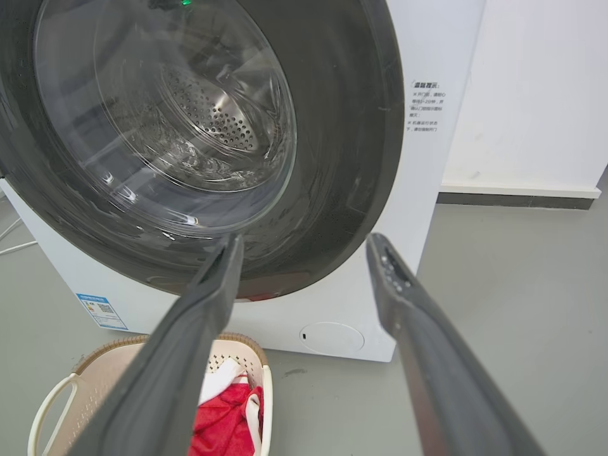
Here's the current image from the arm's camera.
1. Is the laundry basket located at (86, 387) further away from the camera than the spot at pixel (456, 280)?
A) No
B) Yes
A
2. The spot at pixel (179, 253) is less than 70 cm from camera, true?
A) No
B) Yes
B
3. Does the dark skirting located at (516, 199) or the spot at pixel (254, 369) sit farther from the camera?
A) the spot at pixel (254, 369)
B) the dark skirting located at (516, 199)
B
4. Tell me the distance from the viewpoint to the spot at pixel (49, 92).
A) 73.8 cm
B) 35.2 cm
B
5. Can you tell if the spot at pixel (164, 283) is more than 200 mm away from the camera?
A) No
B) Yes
B
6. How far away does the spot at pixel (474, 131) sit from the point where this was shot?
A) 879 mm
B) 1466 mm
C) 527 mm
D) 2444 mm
A
